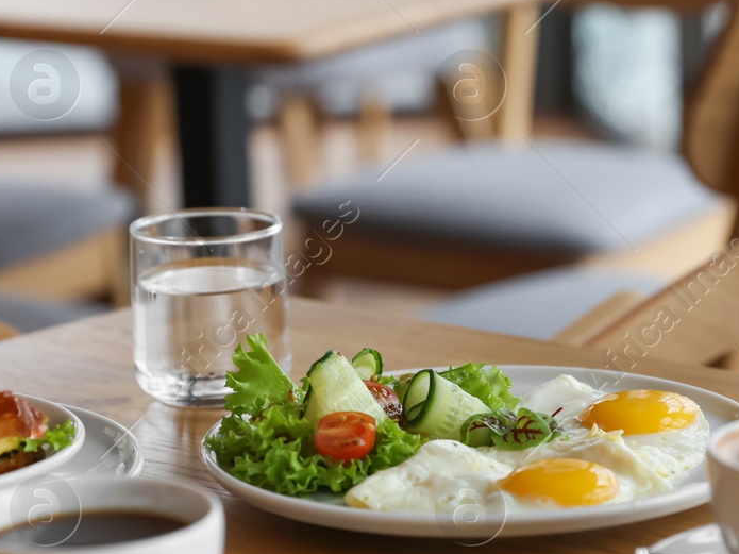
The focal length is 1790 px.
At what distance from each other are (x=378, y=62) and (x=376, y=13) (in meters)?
1.65

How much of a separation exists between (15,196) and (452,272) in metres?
0.59

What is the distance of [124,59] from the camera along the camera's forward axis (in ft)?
11.2

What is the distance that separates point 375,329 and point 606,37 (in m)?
3.95

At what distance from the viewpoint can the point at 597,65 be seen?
4973 millimetres

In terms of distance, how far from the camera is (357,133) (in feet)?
16.6

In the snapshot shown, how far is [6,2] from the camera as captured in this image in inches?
81.7

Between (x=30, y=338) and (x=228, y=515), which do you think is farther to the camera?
(x=30, y=338)

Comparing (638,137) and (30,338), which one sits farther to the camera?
(638,137)

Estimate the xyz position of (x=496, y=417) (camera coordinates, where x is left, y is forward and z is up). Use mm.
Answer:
(-54, 773, -60)

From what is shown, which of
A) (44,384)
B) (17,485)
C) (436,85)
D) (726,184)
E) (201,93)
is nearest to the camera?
(17,485)

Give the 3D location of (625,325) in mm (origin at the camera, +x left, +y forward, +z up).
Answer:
(-163, 1160, -31)

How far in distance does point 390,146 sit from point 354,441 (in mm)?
4215

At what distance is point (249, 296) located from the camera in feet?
3.09

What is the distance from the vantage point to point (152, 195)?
3331 mm

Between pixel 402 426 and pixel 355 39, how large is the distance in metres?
1.10

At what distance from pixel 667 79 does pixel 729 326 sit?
3.40 meters

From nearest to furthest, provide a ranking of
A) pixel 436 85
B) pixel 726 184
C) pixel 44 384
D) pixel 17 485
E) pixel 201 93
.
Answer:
pixel 17 485, pixel 44 384, pixel 726 184, pixel 201 93, pixel 436 85

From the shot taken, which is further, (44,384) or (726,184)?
(726,184)

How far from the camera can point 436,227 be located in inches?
90.0

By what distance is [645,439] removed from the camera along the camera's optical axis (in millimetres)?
780

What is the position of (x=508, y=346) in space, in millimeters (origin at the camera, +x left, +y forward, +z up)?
(-76, 992, -38)

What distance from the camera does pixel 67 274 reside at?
2372mm
